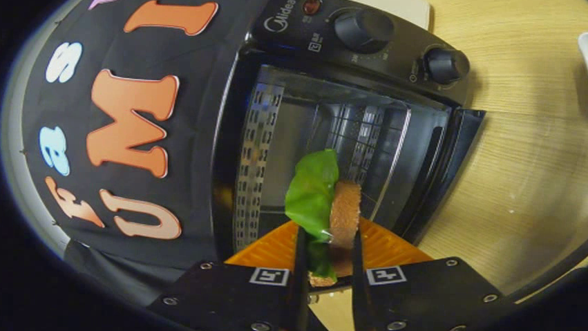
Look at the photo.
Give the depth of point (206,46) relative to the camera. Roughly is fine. Around 479 mm.
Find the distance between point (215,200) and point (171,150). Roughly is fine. Around 506 mm.
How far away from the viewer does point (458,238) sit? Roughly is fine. Around 144 mm.
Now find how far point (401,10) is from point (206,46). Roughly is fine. Around 486 mm.
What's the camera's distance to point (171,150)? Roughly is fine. Around 568 mm.
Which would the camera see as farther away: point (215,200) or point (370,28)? Point (215,200).
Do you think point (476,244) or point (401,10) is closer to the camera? Point (476,244).
